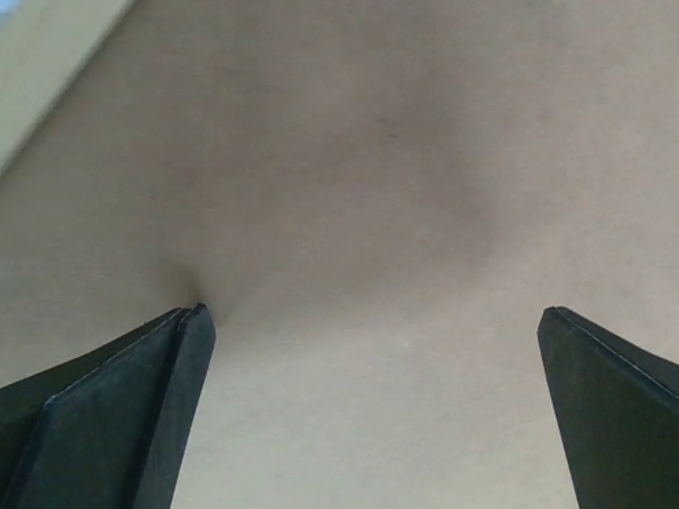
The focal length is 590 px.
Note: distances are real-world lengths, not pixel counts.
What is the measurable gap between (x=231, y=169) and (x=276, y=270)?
0.03 metres

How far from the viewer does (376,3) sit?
5.72 inches

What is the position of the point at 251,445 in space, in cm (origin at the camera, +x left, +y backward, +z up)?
(2.6, -17.8, -5.6)

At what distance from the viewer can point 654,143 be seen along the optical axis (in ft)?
0.59

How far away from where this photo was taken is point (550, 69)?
163 millimetres

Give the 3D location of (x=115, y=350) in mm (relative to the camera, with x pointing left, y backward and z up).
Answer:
(41, -112, -18)

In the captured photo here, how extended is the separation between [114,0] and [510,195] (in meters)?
0.12

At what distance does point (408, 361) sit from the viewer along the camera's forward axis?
0.596ft

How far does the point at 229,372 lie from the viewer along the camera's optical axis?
0.554 feet

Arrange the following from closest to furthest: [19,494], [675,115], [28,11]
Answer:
1. [19,494]
2. [28,11]
3. [675,115]

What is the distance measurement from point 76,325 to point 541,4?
0.489ft

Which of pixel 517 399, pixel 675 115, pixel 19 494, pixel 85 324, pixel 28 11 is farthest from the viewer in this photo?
pixel 517 399

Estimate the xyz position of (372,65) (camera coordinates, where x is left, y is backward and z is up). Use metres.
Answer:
(-0.009, -0.150, 0.049)

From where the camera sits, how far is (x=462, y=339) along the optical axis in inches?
7.25

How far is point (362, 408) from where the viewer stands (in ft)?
0.60

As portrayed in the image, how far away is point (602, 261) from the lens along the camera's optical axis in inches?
7.47

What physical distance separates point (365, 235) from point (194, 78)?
0.06m

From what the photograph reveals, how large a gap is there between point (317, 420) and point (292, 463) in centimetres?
1.6

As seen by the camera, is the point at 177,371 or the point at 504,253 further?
the point at 504,253

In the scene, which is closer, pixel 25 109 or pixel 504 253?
pixel 25 109

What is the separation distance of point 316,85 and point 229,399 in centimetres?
9.1

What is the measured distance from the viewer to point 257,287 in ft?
0.53

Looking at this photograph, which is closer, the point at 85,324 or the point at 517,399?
the point at 85,324
